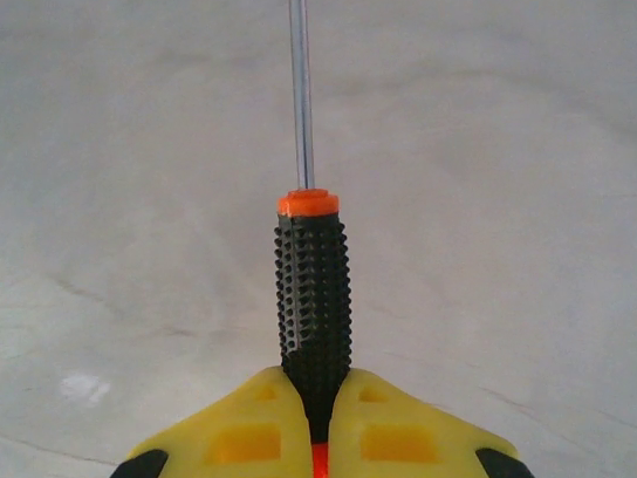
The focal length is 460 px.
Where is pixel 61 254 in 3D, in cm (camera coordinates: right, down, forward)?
(-8.3, 0.5, 14.8)

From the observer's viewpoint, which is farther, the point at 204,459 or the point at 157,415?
the point at 157,415

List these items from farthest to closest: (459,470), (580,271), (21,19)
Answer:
(580,271) > (21,19) > (459,470)

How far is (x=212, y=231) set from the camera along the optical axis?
15.2 cm

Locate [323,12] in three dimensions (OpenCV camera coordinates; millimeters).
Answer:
(2, -76, 151)

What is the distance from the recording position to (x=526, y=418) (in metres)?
0.166

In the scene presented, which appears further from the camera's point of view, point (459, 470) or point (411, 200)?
point (411, 200)

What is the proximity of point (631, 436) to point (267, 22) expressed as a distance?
0.197 meters

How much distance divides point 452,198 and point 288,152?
0.059 meters

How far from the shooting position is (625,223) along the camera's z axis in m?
0.165

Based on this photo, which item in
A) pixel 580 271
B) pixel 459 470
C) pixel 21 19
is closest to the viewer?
pixel 459 470

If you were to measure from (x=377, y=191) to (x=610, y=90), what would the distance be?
92 mm

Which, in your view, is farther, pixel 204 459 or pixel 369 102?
pixel 369 102

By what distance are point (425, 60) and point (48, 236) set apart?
138 mm

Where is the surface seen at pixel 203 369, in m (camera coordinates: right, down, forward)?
(-0.039, 0.044, 0.154)

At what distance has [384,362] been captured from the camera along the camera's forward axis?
0.160 metres

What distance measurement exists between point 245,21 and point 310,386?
0.394 feet

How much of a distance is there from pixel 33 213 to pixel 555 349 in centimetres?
18.4

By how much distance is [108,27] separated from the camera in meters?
0.145

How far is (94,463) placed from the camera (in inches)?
6.00

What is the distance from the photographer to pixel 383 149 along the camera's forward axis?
0.156 metres

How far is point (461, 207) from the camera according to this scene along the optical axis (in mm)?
159

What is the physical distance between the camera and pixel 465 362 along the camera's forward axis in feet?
0.534
